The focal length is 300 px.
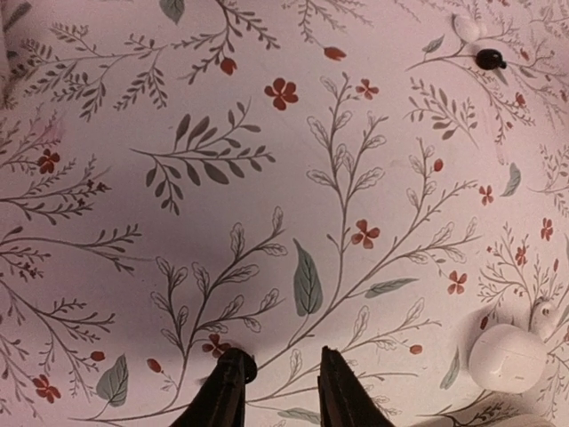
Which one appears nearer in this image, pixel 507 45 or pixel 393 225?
pixel 393 225

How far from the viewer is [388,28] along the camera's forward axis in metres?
0.15

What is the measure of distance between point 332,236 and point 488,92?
145mm

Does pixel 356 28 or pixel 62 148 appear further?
pixel 356 28

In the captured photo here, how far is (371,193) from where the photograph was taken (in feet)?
0.47

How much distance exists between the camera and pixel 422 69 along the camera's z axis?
0.15 metres

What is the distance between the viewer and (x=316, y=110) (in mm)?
143

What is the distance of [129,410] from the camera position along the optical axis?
4.68 inches

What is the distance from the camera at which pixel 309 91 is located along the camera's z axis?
0.14 m

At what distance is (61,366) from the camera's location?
117 mm

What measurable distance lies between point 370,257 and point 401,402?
86mm

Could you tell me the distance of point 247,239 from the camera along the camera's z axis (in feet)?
0.44

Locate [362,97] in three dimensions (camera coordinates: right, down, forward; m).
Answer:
(0.042, -0.058, 0.146)

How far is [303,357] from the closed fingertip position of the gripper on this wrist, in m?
0.04

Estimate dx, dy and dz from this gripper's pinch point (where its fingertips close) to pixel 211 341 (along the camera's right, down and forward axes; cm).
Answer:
(-3.3, 0.9, 3.4)

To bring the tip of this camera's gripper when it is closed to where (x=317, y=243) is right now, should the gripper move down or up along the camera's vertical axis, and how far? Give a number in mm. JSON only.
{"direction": "up", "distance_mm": 36}

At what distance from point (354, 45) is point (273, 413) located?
19.8 centimetres

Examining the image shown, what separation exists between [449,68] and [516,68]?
0.07 m

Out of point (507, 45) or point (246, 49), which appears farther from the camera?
point (507, 45)

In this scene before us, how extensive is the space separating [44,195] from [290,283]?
0.13 meters

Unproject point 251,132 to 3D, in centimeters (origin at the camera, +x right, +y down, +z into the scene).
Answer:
(-1.4, -3.6, 13.8)

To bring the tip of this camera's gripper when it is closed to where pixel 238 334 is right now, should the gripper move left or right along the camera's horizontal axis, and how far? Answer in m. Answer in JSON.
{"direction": "left", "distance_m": 0.020}

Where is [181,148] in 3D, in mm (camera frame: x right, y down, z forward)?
(-46, -28, 134)

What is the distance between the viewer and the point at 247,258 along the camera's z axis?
0.437 ft

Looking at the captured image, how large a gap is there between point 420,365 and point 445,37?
20.1 centimetres
